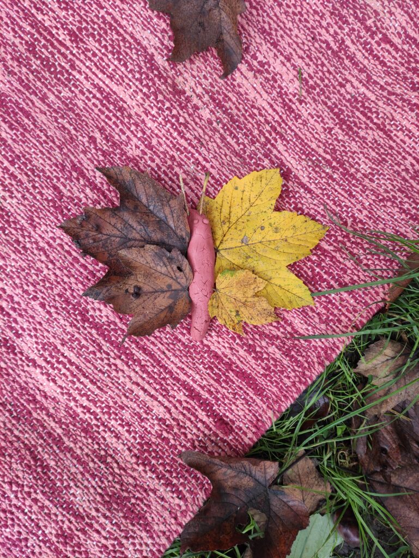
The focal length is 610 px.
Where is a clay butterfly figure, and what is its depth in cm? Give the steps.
Location: (195, 252)
Endpoints: (75, 242), (307, 254)
Size in pixels = √((307 - 75)² + (254 - 242)²) = 232 px
Real size ≈ 16.1 cm
Depth = focal length × real size / size in pixels = 610 × 16.1 / 232 = 42.3 cm
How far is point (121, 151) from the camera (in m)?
0.44
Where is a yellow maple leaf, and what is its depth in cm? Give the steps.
Location: (262, 235)
Endpoints: (230, 181), (302, 305)
Size in pixels = √((302 - 230)² + (305 - 181)²) = 143 px
Real size ≈ 10.1 cm
Depth = focal length × real size / size in pixels = 610 × 10.1 / 143 = 43.1 cm
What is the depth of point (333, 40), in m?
0.43
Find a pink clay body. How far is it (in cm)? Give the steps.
Location: (201, 272)
Endpoints: (195, 209), (201, 340)
Size in pixels = √((201 - 195)² + (340 - 209)²) = 131 px
Real size ≈ 9.1 cm
Depth = focal length × real size / size in pixels = 610 × 9.1 / 131 = 42.4 cm
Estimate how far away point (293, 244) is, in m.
0.42
